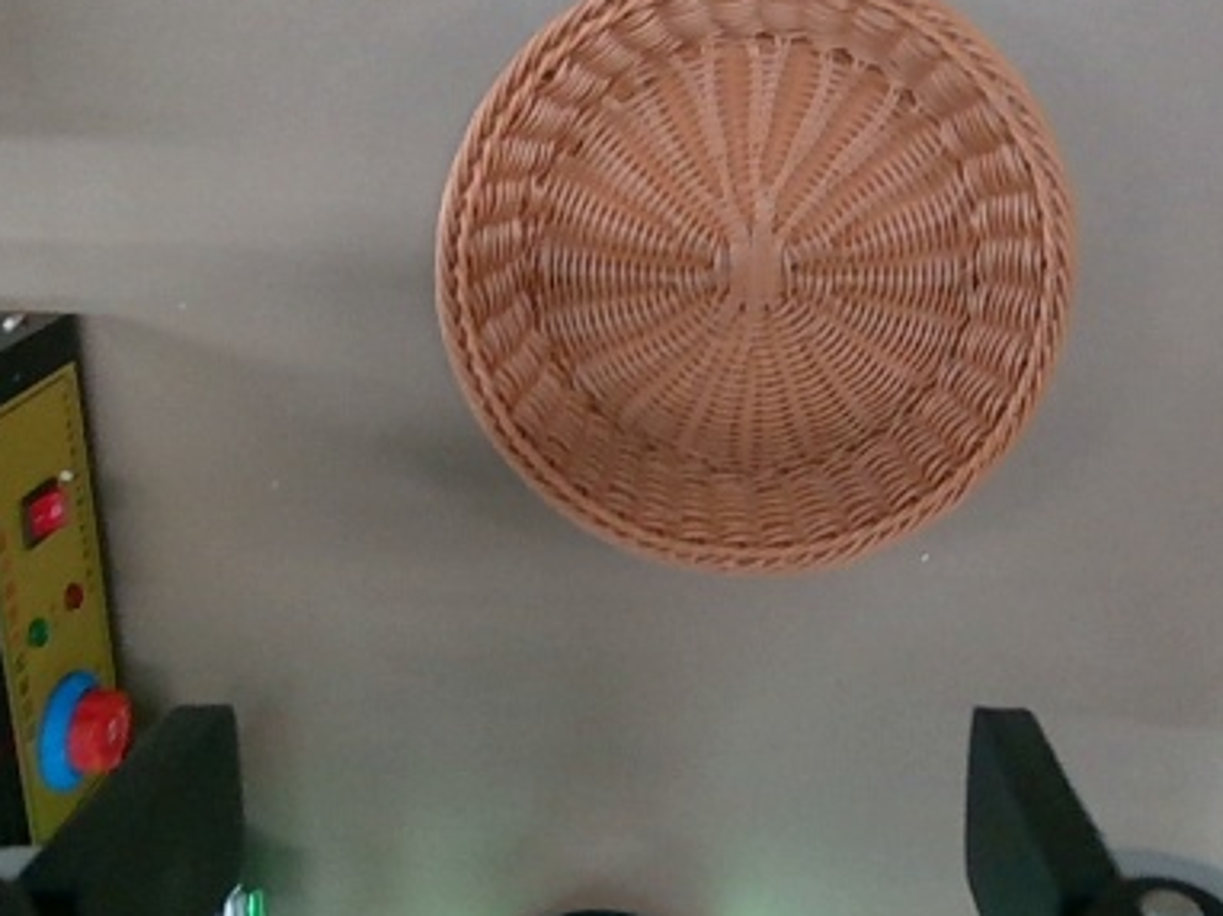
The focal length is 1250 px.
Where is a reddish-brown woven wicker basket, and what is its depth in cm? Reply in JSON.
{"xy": [757, 248], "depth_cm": 60.5}
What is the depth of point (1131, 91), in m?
0.60
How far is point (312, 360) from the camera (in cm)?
63.9
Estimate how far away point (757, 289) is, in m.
0.61
